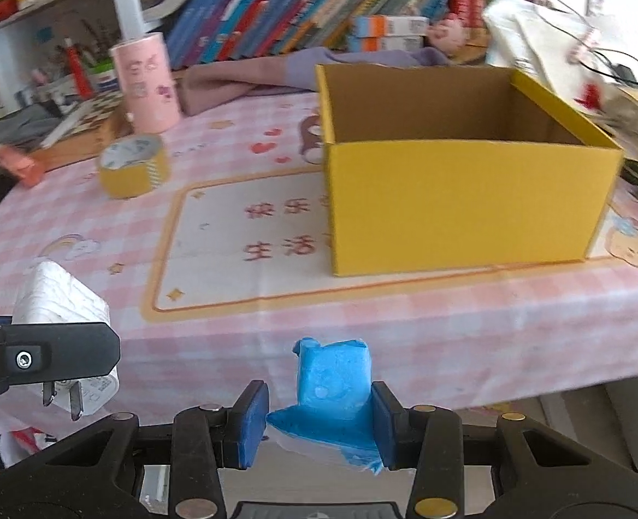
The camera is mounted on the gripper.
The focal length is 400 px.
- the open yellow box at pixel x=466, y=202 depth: 27 cm.
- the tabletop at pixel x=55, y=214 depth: 45 cm.
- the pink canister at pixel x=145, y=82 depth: 54 cm.
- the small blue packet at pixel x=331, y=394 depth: 12 cm.
